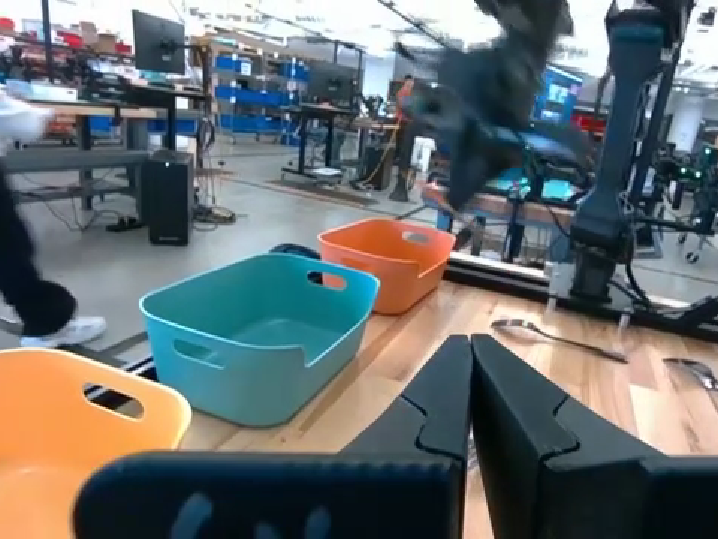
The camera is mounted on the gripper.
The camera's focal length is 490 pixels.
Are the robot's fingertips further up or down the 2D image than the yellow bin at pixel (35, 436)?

Up

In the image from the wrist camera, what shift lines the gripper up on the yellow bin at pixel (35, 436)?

Left 0.252 meters / down 0.138 meters

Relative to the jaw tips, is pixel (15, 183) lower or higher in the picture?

Higher

